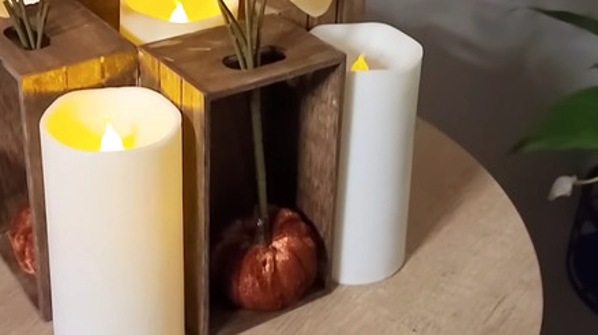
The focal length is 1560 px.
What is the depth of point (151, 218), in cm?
85.3
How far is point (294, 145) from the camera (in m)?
0.951
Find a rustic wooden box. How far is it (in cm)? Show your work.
Pixel: (23, 106)
Endpoints: (26, 294), (53, 0)
Span in the image = sqrt((53 - 26)**2 + (294 - 0)**2) = 295 px
Actual span ~ 17.4 cm
Distance = focal length * actual span / span in the image = 1560 * 17.4 / 295 = 92.0 cm
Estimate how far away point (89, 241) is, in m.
0.852
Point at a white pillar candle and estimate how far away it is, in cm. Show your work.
Pixel: (373, 150)
Endpoints: (368, 281), (379, 25)
Span in the image = sqrt((379 - 368)**2 + (281 - 25)**2) = 256 px
Actual span ~ 15.4 cm
Distance = focal length * actual span / span in the image = 1560 * 15.4 / 256 = 93.8 cm
